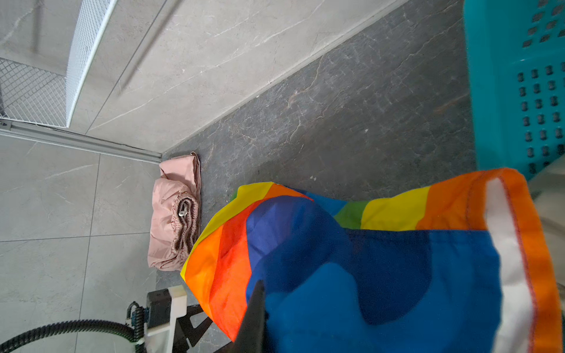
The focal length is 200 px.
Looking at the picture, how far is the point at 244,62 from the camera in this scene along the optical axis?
40.4cm

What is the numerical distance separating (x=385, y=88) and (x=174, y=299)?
0.406 metres

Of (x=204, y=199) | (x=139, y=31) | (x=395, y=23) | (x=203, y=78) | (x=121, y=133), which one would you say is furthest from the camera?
(x=121, y=133)

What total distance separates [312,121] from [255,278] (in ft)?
1.038

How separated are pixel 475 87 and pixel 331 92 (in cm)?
21.3

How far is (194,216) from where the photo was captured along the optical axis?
0.543 metres

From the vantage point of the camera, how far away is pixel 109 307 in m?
0.646

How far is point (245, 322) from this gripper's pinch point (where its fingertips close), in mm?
28

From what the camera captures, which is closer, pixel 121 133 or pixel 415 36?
pixel 415 36

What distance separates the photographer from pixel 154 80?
0.436 meters

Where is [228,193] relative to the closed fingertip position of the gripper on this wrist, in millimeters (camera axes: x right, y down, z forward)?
(-106, -10, 397)

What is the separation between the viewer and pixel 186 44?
0.358 m

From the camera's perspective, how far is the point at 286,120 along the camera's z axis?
0.403 m

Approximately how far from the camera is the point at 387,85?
0.290 metres

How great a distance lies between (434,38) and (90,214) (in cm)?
93.8

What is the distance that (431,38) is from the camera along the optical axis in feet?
0.864

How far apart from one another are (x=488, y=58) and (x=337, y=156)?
19.1 cm

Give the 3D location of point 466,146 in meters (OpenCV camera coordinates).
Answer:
(0.226, -0.033, 0.229)

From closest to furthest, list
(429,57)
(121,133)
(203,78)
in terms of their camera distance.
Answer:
(429,57)
(203,78)
(121,133)

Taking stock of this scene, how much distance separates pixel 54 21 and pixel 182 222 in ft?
1.387

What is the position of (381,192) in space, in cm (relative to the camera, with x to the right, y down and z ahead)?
(15.5, 2.1, 27.8)

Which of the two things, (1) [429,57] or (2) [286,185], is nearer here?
(1) [429,57]

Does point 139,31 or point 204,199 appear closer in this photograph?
point 139,31

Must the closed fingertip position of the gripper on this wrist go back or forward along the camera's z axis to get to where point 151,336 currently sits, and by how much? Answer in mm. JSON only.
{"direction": "forward", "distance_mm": 146}

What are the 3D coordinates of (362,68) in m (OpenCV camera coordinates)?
(0.146, -0.162, 0.317)

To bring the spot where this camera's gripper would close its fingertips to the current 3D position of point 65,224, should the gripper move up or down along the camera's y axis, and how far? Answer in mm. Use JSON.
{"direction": "down", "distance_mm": 86}

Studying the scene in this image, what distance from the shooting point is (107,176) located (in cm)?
69.8
